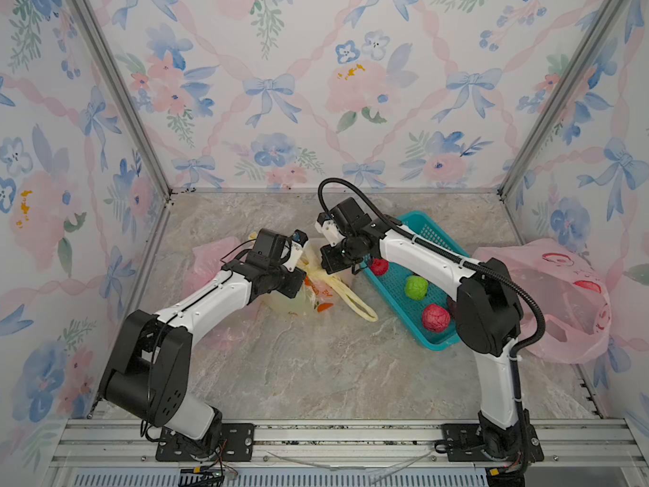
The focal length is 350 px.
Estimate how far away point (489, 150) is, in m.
1.144
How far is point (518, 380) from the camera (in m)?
0.597
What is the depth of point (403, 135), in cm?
110.7
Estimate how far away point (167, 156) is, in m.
1.161
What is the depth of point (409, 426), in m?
0.793
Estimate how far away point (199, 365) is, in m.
0.865
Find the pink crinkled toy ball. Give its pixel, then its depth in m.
(435, 317), 0.876 m
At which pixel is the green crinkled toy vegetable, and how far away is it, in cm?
(416, 287), 93.2 cm
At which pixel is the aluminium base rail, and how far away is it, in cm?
(304, 451), 75.3 cm
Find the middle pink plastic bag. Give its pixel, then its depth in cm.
(205, 258), 85.6 cm
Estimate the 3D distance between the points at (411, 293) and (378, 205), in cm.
36.3
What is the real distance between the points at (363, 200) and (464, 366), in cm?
50.4
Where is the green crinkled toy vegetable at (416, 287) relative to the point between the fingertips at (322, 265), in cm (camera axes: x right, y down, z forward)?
24.8, 5.8, -0.1
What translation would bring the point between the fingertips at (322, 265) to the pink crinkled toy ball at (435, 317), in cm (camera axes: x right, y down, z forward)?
27.9, 12.3, -5.6
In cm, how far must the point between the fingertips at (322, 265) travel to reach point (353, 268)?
13.0
